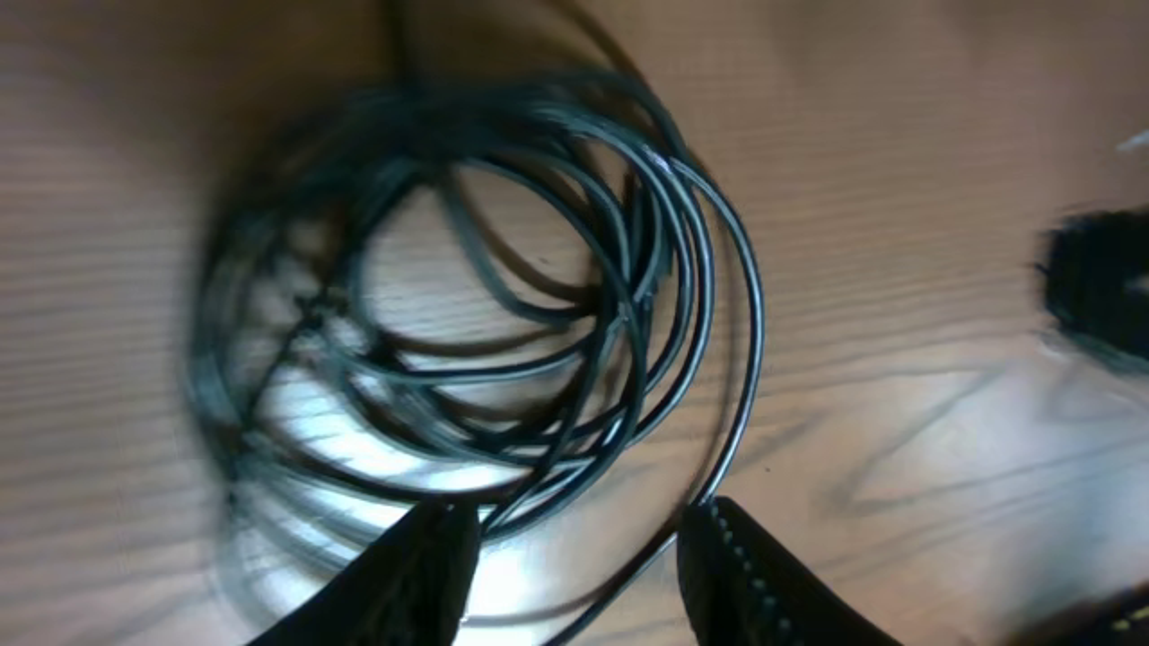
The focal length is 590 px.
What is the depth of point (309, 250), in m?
0.153
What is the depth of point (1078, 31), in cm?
23.6
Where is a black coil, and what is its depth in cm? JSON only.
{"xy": [385, 146], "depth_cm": 15.3}
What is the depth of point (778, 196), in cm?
20.3
